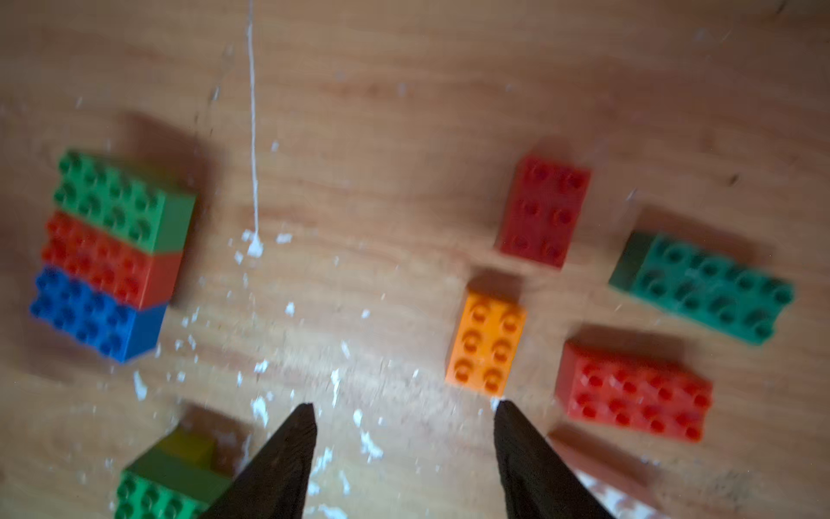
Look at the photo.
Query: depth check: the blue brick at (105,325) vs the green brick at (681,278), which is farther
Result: the blue brick
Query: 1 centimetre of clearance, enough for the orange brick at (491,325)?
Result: no
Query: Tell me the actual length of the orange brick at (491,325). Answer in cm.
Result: 4.9 centimetres
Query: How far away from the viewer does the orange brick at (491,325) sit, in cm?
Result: 15.5 centimetres
